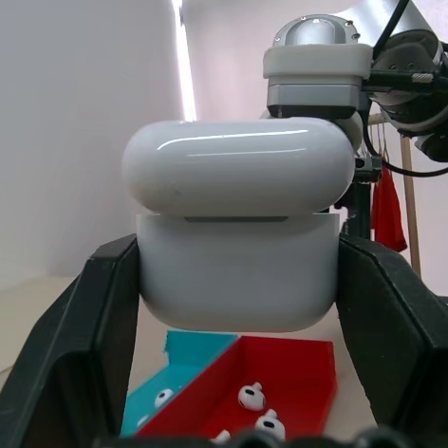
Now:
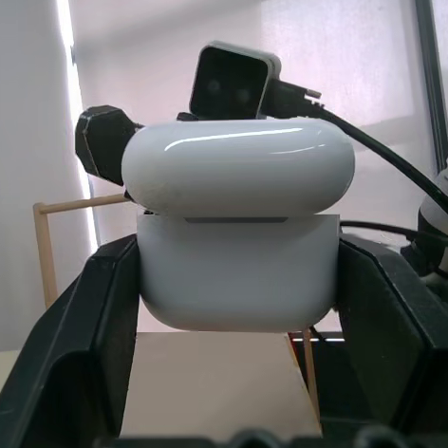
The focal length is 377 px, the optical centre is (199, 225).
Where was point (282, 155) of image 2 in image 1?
moved
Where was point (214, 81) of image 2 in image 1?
moved
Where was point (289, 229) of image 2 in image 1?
on the gripper
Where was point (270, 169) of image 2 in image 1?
moved
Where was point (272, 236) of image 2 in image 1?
moved
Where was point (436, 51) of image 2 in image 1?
out of view
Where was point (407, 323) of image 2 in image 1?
on the gripper
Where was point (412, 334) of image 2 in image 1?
on the gripper
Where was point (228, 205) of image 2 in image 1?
on the gripper
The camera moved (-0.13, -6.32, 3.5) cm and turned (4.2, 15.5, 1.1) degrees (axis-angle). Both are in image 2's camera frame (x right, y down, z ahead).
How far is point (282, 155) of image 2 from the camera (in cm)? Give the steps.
Match in image 1: it moved, so can't triangulate
Depth ≈ 7.6 cm
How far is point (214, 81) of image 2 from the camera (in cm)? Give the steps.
Match in image 1: it moved, so can't triangulate
Depth ≈ 20.3 cm
